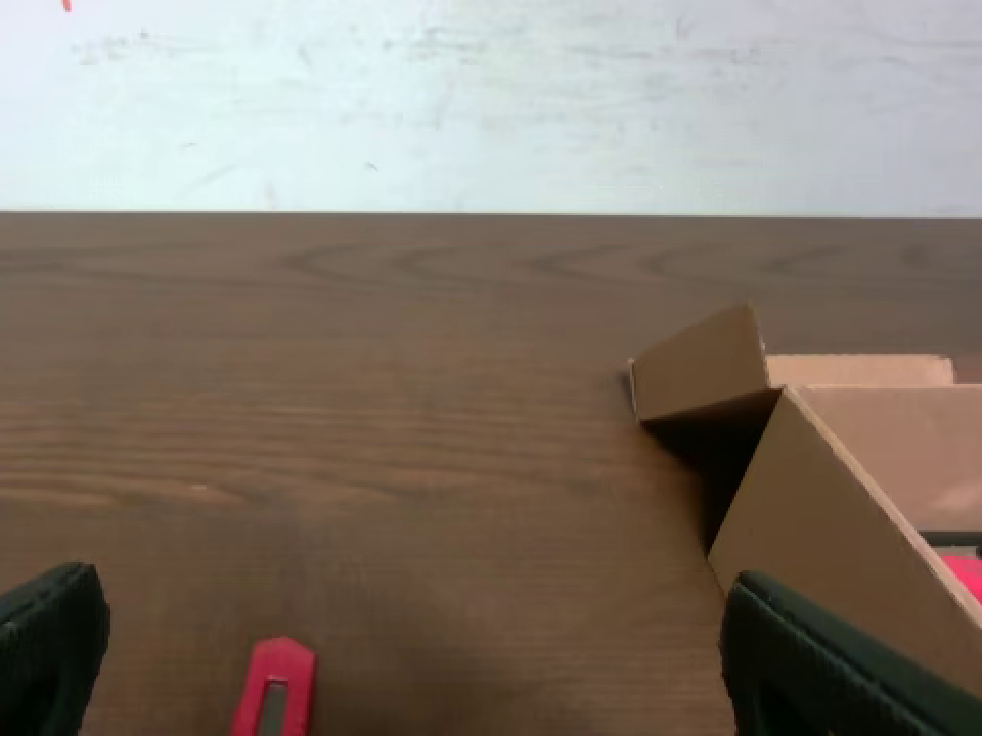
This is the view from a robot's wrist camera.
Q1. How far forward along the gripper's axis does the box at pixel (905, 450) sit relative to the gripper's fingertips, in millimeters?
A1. roughly 155 millimeters

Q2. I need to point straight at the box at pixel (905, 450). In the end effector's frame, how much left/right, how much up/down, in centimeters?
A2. right by 20.2 centimeters, down by 7.5 centimeters

